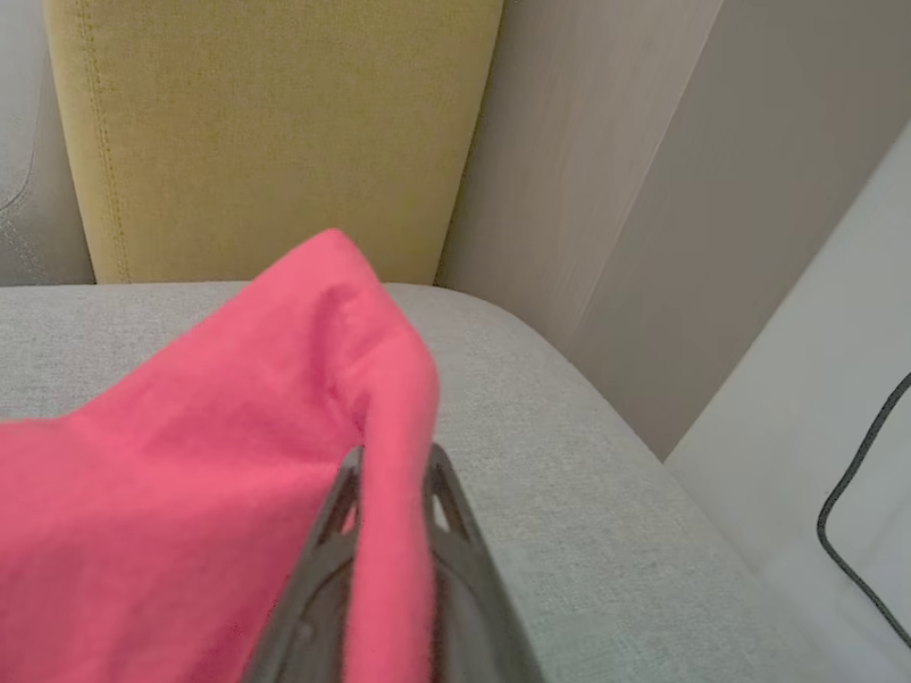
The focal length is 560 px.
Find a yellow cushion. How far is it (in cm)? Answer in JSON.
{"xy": [268, 83], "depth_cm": 36.6}
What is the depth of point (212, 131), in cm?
37.5
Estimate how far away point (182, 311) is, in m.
0.309
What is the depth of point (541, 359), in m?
0.353
